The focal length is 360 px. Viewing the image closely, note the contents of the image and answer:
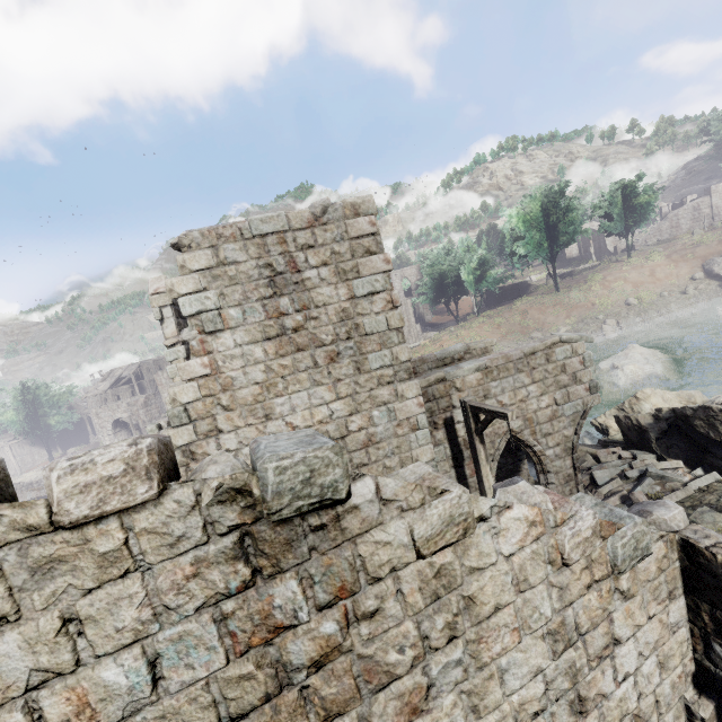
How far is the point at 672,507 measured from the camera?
5191mm

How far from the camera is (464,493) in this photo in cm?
347

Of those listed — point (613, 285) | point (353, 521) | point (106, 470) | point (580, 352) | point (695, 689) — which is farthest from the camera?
point (613, 285)

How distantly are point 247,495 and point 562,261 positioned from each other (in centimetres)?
8911

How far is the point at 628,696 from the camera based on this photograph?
14.9ft

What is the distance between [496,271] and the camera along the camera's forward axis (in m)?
45.5

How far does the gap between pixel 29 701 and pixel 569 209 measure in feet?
154

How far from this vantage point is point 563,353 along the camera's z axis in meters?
10.6

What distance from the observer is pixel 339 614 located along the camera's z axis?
120 inches

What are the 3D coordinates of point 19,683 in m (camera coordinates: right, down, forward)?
(-2.18, 2.06, 2.31)

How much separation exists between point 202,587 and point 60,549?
961 mm

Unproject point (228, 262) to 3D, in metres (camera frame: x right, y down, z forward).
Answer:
(-2.69, -2.01, 7.34)

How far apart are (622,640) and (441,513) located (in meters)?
3.37

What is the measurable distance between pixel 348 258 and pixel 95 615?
22.6 ft

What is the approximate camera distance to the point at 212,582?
8.86 ft

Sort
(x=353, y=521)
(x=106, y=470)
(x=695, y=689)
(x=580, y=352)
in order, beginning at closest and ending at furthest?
(x=106, y=470)
(x=353, y=521)
(x=695, y=689)
(x=580, y=352)

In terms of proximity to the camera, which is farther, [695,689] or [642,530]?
[695,689]

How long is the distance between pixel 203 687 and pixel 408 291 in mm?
70398

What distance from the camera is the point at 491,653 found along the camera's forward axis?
368 centimetres

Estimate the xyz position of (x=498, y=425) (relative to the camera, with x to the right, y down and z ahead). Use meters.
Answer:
(3.91, 1.85, 10.30)

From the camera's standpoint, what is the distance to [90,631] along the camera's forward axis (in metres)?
2.44

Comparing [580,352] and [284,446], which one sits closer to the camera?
[284,446]

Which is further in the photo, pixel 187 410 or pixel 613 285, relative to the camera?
pixel 613 285
